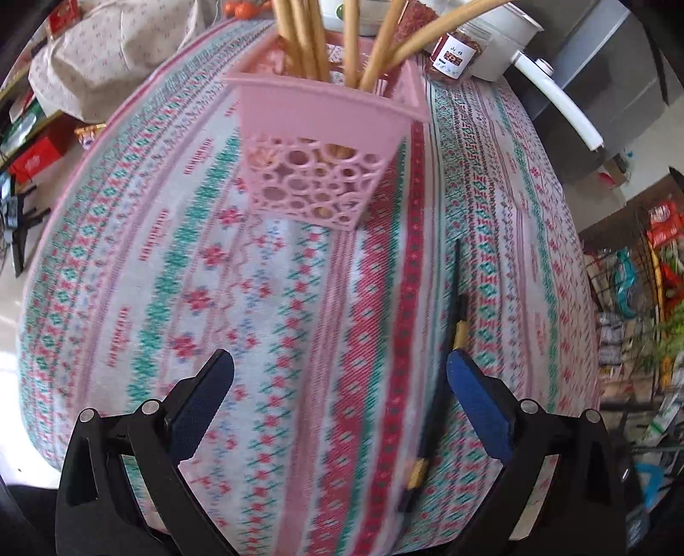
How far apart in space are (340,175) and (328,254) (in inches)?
2.20

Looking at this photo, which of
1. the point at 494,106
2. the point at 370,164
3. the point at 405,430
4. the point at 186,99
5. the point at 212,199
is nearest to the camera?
the point at 370,164

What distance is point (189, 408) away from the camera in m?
0.07

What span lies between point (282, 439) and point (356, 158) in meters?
0.15

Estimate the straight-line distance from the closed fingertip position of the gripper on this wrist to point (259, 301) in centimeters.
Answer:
5.4

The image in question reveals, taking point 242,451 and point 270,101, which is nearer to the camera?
point 270,101

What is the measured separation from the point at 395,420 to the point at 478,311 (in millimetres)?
99

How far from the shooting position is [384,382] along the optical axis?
0.14 m

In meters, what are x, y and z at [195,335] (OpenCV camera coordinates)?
(-0.083, 0.032, 0.131)

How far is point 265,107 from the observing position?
0.08m

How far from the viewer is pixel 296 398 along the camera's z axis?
5.19 inches

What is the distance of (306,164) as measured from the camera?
117 mm

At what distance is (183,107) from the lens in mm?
178

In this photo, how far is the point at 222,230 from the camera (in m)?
0.15

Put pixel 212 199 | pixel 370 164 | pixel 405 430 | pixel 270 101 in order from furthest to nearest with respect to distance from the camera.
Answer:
pixel 212 199 > pixel 405 430 > pixel 370 164 > pixel 270 101

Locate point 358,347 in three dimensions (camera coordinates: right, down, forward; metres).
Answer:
(0.010, 0.040, 0.149)

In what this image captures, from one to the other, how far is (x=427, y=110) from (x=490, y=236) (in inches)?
6.24

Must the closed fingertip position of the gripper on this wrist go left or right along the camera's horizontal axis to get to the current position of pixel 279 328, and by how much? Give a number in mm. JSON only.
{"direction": "left", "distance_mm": 34}

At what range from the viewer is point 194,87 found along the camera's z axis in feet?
0.62

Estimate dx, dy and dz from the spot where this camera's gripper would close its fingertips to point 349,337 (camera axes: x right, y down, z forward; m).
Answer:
(0.005, -0.001, 0.020)

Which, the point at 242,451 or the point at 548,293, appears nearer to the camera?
the point at 242,451

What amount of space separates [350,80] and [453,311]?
0.515ft

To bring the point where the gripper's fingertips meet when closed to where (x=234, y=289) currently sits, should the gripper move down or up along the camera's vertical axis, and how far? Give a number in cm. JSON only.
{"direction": "up", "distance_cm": 2.9}

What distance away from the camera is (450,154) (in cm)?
22.7

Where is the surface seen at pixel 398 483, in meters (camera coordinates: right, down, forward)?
(0.034, 0.125, 0.122)

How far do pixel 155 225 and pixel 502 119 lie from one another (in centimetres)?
45.5
